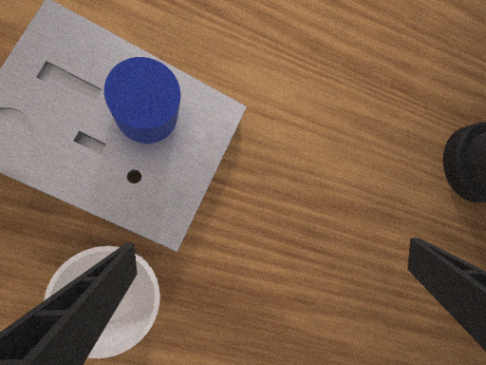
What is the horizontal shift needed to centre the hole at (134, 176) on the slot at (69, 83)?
9.1cm.
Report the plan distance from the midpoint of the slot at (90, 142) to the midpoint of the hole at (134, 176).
4.4cm.
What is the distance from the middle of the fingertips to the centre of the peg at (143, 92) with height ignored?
11.6cm.
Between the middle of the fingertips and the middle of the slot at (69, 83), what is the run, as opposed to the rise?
16.9cm.
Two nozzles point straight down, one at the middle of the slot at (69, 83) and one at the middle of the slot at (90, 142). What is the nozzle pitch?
5.1cm.
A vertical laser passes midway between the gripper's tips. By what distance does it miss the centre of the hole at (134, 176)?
8.1cm.
